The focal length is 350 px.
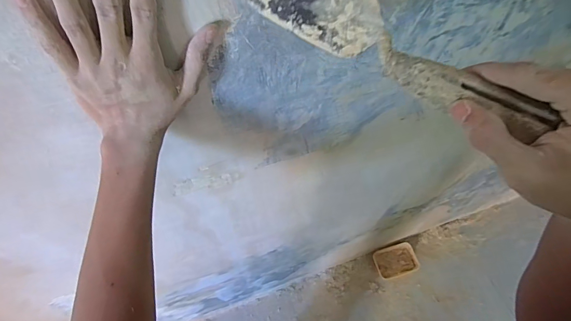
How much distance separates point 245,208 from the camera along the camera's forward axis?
2.172 ft

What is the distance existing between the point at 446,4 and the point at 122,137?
365 millimetres

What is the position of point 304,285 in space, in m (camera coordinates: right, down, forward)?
(0.078, 0.514, 1.436)

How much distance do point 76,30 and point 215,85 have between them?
0.141m

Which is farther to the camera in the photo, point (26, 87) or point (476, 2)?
point (476, 2)

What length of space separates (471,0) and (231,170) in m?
0.372

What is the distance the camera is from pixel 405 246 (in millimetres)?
1465

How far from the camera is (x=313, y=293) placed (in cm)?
142.4

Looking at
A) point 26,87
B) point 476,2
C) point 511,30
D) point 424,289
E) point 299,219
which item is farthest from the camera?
point 424,289

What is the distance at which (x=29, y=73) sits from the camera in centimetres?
27.9

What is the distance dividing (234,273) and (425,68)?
0.908 m

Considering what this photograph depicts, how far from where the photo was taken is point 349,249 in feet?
4.840

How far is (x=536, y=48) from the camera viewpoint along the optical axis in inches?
20.48

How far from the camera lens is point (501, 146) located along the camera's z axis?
0.202 meters

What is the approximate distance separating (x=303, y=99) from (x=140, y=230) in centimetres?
23.9

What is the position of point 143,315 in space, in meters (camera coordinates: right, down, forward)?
(-0.135, 0.147, 0.330)

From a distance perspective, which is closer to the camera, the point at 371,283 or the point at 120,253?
the point at 120,253

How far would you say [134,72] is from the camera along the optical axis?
0.282 meters

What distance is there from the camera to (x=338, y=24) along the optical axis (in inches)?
10.73

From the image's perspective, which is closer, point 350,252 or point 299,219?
point 299,219

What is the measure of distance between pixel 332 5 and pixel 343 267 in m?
1.353

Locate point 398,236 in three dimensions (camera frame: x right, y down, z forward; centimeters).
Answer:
(47.3, 31.6, 145.9)

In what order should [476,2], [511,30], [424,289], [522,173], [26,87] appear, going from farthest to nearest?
1. [424,289]
2. [511,30]
3. [476,2]
4. [26,87]
5. [522,173]
